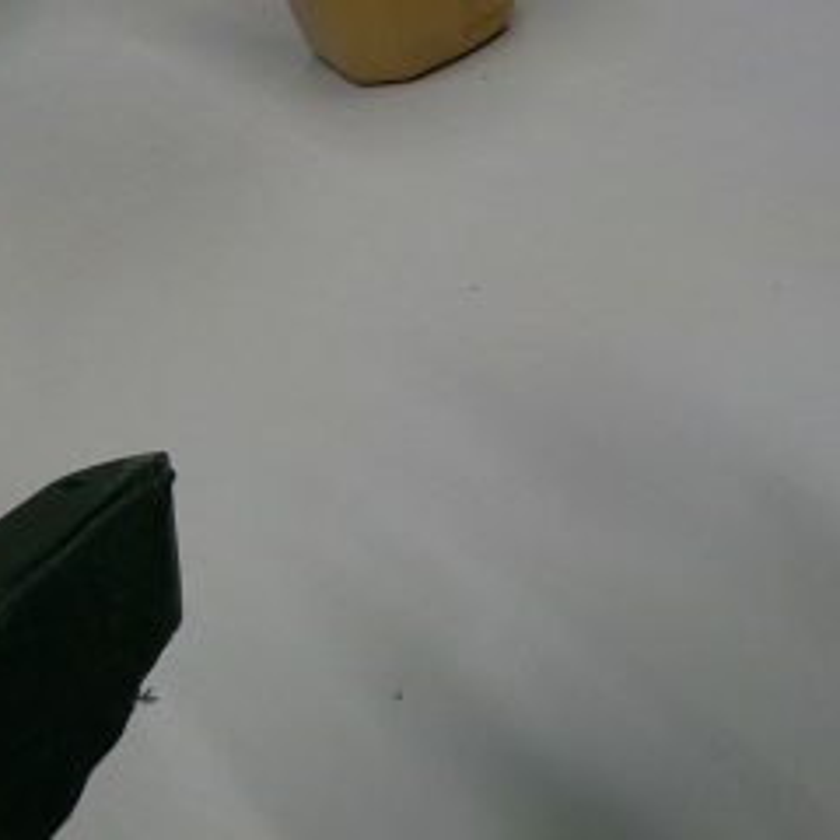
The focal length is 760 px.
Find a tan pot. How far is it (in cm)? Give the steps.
Position in the image: (404, 36)
Edges: (309, 43), (484, 43)
Apparent span = 484 − 309 = 175 px
Physical span ≈ 6.5 cm
Depth = focal length × physical span / apparent span = 760 × 6.5 / 175 = 28.2 cm
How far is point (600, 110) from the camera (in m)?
0.248
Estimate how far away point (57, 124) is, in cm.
30.9
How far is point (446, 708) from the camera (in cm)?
14.0
